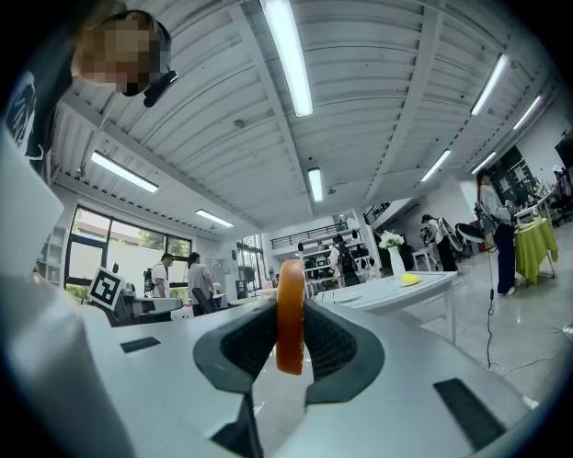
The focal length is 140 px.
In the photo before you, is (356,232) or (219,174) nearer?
(219,174)

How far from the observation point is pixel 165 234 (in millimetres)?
3471

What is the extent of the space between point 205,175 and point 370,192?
14.059 feet

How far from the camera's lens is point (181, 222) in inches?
146.11

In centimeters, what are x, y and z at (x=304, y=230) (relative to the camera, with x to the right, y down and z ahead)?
(74.9, 5.6, 558.5)

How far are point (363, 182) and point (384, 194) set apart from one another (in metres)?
1.38

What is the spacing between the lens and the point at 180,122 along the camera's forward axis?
1.30 meters

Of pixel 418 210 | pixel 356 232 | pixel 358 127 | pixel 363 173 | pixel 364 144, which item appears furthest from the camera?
pixel 418 210

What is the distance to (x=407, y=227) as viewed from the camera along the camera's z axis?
4525 mm

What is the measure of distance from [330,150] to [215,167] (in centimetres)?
207.1

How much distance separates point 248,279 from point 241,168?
430.6 centimetres

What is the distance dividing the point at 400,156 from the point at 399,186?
153.8cm

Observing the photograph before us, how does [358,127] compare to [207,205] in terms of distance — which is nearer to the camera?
[358,127]

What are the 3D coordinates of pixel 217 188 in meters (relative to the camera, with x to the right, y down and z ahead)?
(-1.458, -0.869, 2.714)

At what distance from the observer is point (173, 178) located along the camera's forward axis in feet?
6.43

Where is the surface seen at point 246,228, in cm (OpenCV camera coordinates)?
(-143.2, -1.9, 491.6)

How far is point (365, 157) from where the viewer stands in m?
2.46

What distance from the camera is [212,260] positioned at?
425.2cm

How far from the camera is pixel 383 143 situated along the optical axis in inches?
81.66

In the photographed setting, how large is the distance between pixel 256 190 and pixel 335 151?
6.106ft

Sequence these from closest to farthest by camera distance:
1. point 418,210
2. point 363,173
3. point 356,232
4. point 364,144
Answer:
point 364,144 → point 363,173 → point 356,232 → point 418,210

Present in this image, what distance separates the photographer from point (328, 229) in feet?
17.95

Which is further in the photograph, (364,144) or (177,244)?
(177,244)
